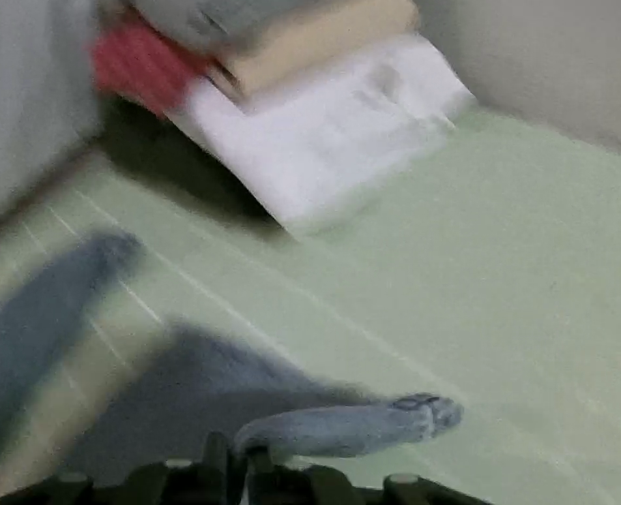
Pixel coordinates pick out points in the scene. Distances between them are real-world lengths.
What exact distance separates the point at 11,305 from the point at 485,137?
419 millimetres

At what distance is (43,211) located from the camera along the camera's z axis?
54.1 centimetres

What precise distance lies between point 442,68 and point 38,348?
40.1cm

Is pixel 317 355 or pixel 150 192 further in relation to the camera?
pixel 150 192

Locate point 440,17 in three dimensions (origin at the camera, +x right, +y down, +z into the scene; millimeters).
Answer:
(126, -220, 406)

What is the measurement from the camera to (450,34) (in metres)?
0.41

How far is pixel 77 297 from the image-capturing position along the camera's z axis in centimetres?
33.6

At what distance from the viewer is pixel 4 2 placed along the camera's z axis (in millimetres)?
375

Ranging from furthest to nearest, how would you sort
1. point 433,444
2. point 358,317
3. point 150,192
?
point 150,192 > point 358,317 > point 433,444

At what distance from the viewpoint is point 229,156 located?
1.038ft

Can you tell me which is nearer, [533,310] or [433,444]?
[433,444]

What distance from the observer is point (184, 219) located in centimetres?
41.9

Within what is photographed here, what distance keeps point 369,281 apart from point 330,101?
135mm

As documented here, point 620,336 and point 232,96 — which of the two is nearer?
point 620,336

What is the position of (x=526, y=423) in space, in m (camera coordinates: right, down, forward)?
(0.105, 0.076, 0.204)

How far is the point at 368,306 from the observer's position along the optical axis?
0.29 m

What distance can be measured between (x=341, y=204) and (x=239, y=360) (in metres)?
0.15

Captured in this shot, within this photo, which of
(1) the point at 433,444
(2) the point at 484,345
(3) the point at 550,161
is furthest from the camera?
(3) the point at 550,161

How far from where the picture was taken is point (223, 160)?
0.32 metres

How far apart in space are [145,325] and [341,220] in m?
0.16

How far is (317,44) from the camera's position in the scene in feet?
1.11

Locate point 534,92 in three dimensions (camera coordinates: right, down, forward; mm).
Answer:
(200, -145, 382)

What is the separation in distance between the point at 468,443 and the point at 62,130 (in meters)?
0.52
